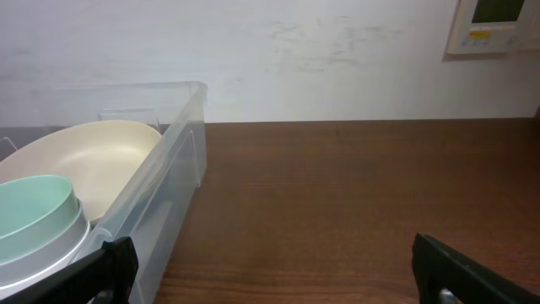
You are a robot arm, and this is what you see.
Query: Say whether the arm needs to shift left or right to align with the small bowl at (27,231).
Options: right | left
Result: left
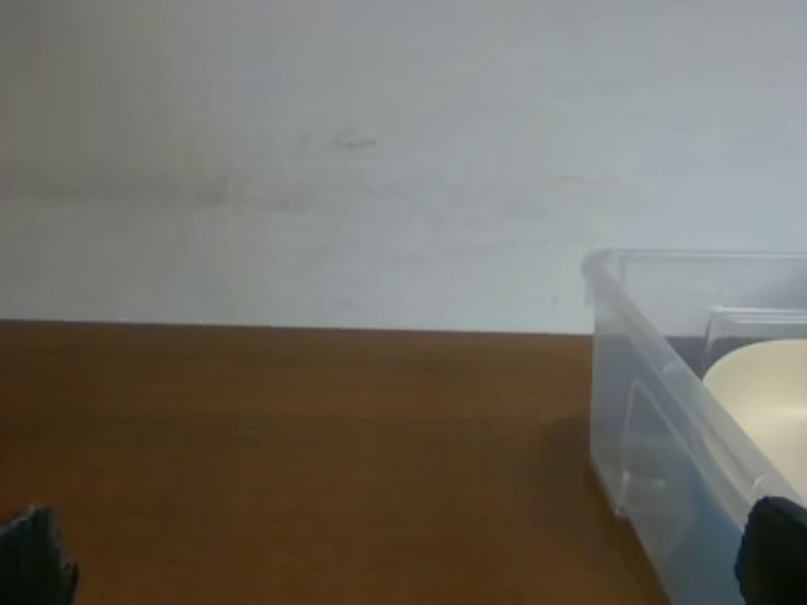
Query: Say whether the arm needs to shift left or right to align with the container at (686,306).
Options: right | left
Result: right
